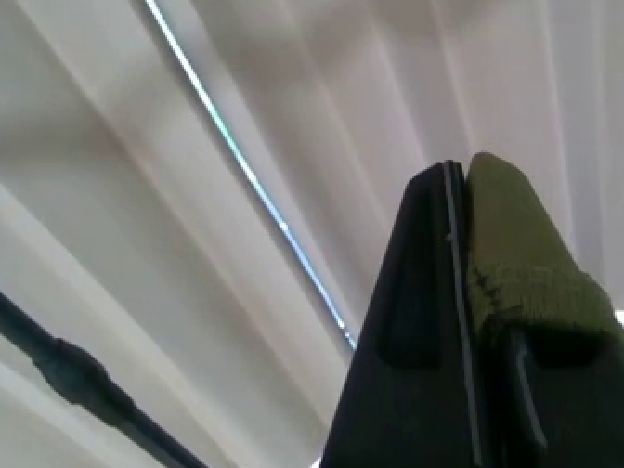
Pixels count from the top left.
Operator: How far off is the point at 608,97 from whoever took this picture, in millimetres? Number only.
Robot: 750
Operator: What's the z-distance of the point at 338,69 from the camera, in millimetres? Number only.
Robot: 664
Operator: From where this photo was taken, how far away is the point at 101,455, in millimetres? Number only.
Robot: 1102
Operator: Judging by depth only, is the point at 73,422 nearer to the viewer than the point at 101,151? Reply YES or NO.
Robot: NO
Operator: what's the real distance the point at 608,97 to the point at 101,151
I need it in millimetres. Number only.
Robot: 621
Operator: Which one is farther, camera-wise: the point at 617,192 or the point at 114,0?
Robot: point at 617,192
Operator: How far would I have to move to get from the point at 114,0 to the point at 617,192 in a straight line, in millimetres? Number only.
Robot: 723
